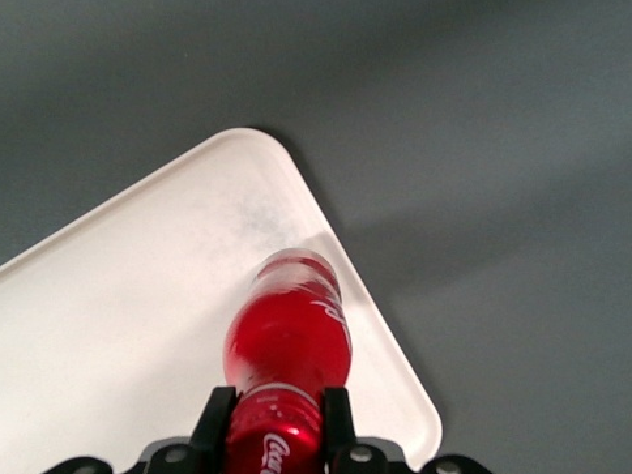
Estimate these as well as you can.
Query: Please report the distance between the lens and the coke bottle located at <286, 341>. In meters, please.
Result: Roughly 0.169m from the viewpoint.
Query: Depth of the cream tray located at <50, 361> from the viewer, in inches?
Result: The depth is 13.3in.
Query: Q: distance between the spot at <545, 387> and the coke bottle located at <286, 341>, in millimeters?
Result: Roughly 260mm in a straight line.
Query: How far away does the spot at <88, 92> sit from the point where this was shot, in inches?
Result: It's 12.2in away.
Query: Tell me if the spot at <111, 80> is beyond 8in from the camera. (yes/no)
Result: Yes
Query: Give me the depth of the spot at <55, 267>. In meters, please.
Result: 0.328m or so.
